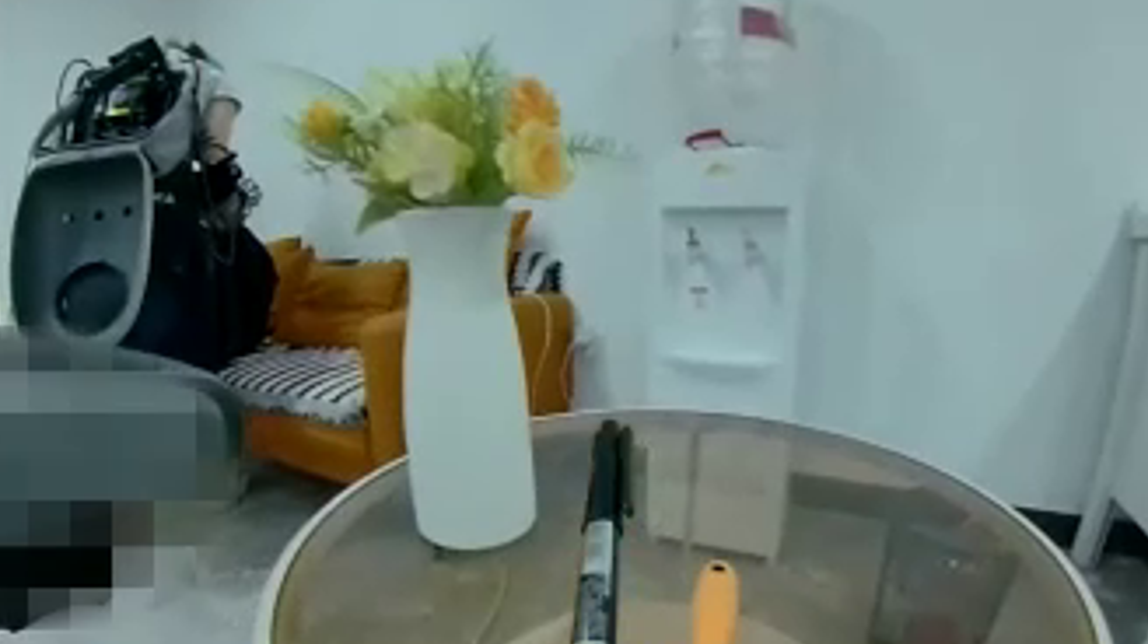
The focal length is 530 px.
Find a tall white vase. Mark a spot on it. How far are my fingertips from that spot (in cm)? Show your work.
Where the fingertips would meet: at (559, 639), depth ≈ 10.7 cm
Tall white vase: at (460, 355), depth ≈ 34.6 cm
Forward = object depth − fingertip depth = 34.6 − 10.7 = 23.9 cm
Right of the fingertips ≈ -8.1 cm
Down from the fingertips ≈ -7.7 cm
Distance = √(forward² + right² + down²) = √(23.9² + (-8.1)² + (-7.7)²) = 26.4 cm
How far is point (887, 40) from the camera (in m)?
0.984
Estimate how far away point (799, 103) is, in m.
0.988
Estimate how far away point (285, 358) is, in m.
1.497
